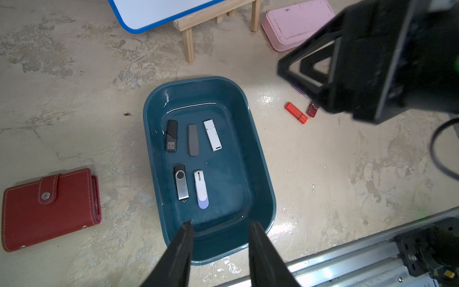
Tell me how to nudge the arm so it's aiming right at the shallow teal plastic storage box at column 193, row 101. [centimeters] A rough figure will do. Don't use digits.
left: five centimetres / up: one centimetre

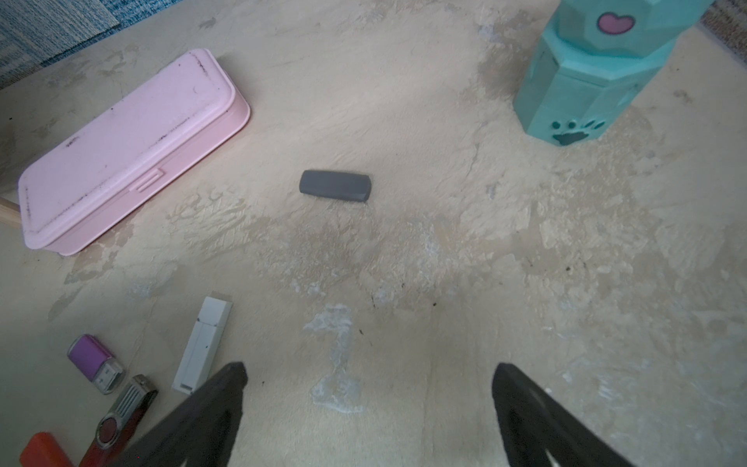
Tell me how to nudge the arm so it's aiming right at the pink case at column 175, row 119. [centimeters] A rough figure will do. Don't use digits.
left: sixteen centimetres / up: seven centimetres

